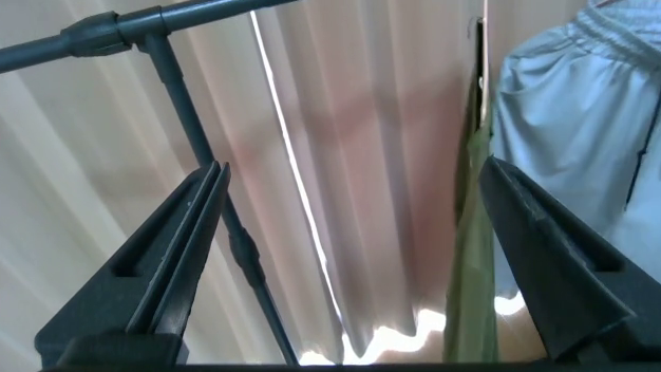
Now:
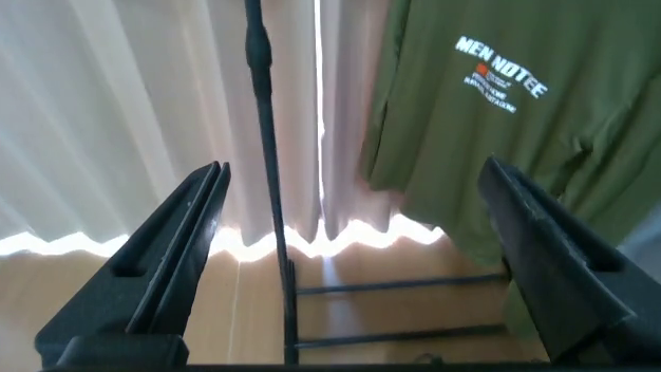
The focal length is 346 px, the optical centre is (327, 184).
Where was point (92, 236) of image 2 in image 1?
out of view
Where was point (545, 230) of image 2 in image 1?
on the gripper
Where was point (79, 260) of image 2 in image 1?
out of view
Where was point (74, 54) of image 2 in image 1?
[75, 252]
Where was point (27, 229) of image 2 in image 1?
out of view
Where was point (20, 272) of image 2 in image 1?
out of view
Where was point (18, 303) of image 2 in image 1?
out of view
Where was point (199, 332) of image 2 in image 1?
out of view
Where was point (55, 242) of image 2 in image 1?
out of view
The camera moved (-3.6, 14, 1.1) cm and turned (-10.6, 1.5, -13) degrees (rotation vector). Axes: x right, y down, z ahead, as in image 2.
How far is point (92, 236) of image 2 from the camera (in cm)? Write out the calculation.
Match in image 1: out of view, so can't triangulate
Estimated depth ≈ 103.3 cm
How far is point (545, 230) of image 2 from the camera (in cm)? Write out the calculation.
Match in image 1: it moves with the camera, so can't triangulate
Estimated depth ≈ 10.6 cm
